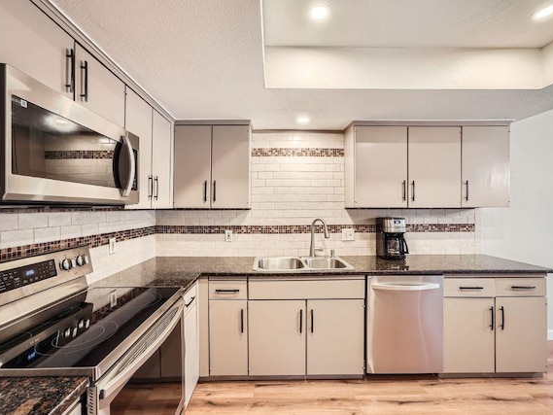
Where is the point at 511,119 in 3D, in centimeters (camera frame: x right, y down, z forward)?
(201, -76, 276)

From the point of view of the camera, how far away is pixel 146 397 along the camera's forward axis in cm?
127

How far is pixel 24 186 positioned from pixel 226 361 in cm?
194

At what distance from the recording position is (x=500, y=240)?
3.17 metres

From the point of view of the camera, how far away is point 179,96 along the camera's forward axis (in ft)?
7.20

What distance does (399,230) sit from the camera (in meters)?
2.82

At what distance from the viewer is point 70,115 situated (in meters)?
1.15

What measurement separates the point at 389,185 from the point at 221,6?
2.07 m

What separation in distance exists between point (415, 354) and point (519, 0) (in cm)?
232

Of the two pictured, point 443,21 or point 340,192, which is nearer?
point 443,21

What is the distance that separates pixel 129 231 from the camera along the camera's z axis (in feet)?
8.33

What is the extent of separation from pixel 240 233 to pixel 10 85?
7.55 feet

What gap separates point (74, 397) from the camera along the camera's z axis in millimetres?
831

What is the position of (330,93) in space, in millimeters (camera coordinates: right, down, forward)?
(359, -755, 2111)

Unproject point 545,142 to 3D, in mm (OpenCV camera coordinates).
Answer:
(2651, -642, 3181)

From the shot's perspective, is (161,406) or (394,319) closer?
(161,406)

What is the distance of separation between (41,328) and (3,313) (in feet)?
0.56

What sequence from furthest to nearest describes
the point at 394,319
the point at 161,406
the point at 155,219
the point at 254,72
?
the point at 155,219, the point at 394,319, the point at 254,72, the point at 161,406

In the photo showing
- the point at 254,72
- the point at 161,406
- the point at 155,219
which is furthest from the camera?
the point at 155,219

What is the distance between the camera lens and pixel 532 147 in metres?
3.18

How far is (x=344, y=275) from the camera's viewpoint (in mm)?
2427

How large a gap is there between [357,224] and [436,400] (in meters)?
1.50

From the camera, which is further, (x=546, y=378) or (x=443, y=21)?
(x=546, y=378)
